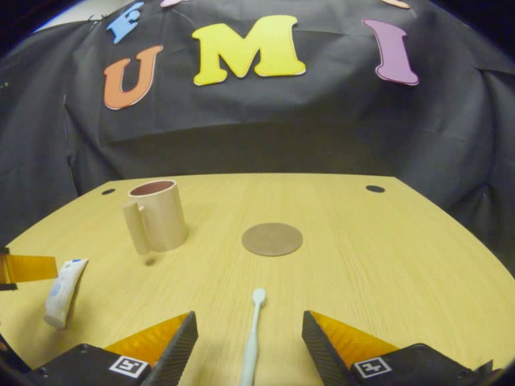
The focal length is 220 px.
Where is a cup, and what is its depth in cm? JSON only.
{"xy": [156, 216], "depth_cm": 27.6}
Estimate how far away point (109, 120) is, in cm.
65.7
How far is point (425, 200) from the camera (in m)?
0.423
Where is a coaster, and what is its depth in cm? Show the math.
Location: (273, 238)
Edge pixels: (241, 239), (302, 239)
Span in pixels = 302 − 241 = 61 px
True span ≈ 9.2 cm
Depth = focal length × true span / span in pixels = 220 × 9.2 / 61 = 33.2 cm
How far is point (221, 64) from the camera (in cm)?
50.0
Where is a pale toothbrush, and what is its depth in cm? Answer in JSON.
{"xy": [247, 366], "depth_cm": 13.3}
